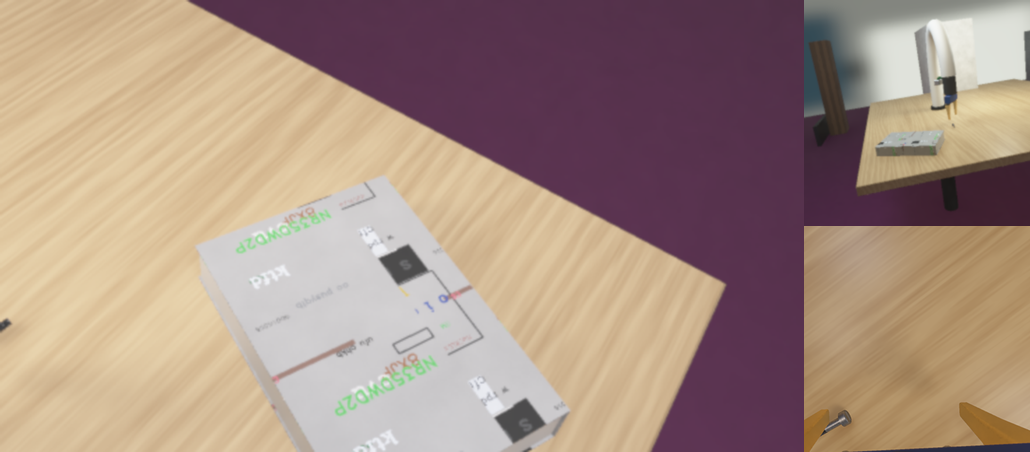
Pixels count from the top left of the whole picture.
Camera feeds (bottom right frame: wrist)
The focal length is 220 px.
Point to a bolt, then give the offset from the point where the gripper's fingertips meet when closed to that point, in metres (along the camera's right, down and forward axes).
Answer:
[841, 420], offset (-0.041, 0.012, 0.014)

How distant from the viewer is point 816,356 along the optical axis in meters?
0.168

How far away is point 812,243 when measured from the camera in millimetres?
167

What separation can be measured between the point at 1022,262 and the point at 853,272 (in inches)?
5.13

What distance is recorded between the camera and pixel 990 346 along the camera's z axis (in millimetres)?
180

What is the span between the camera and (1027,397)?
0.182 meters

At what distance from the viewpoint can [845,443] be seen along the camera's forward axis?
0.559 feet

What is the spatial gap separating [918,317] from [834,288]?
70 mm

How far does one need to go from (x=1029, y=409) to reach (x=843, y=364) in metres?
0.149

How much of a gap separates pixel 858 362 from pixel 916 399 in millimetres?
54

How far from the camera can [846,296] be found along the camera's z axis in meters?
0.170

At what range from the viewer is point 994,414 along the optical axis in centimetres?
18.0

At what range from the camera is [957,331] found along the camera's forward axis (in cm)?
17.7

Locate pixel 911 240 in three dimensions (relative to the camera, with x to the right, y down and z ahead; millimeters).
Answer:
(-5, -77, 174)

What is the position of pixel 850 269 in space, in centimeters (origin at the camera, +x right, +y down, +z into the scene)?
(-5.3, -5.5, 17.0)
